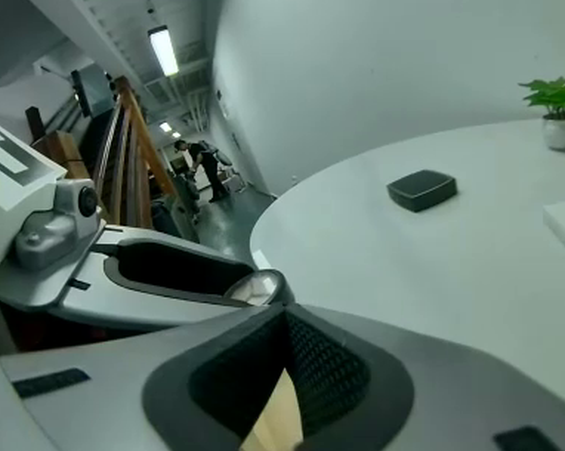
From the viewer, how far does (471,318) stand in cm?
10.6

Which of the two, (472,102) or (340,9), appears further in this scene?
(340,9)

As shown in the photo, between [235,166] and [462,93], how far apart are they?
14.588 ft

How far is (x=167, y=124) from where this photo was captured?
3.99 metres

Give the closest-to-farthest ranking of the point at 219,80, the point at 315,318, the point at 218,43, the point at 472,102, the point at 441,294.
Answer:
the point at 315,318 < the point at 441,294 < the point at 472,102 < the point at 218,43 < the point at 219,80

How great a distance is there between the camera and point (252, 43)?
1.41 meters

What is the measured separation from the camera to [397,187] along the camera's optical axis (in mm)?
257

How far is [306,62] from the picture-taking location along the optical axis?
984 mm

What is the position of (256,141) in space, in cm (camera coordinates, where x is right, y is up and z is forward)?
(-32.5, 104.0, 263.4)

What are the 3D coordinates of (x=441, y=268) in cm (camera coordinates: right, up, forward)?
(12.0, -3.5, 14.9)

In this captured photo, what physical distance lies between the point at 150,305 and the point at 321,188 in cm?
39.2

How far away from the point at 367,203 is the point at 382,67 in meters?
0.64

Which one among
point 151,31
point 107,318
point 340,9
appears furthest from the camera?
point 151,31

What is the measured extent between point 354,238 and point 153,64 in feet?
14.23

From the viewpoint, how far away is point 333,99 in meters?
0.96

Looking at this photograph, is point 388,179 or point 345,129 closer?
point 388,179

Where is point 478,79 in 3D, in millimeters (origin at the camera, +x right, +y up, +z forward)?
(481, 342, 366)

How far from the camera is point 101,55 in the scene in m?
1.70

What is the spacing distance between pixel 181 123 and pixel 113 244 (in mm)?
4880

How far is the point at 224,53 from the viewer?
2.20 m

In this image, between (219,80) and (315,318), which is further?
(219,80)

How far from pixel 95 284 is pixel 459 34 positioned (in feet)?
2.45

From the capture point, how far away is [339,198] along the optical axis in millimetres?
352
